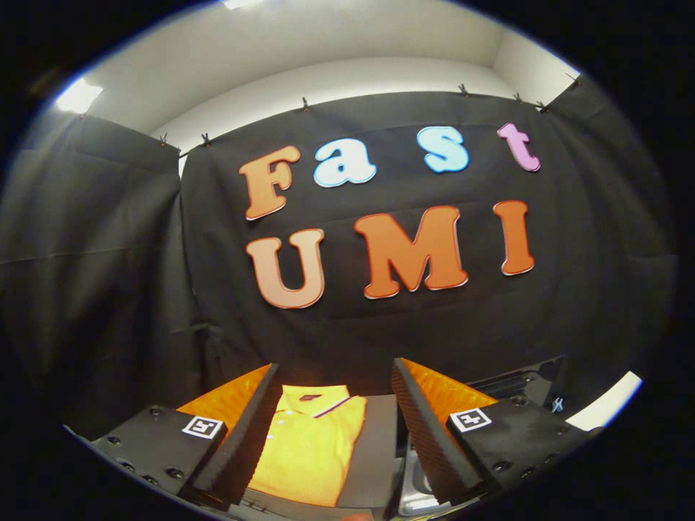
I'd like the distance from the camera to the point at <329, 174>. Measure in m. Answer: 0.840 metres
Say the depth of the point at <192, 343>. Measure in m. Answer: 0.734 metres
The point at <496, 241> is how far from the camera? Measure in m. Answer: 0.740 metres
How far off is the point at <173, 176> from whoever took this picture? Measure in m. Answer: 0.785 metres
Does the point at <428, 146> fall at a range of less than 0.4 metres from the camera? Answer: no
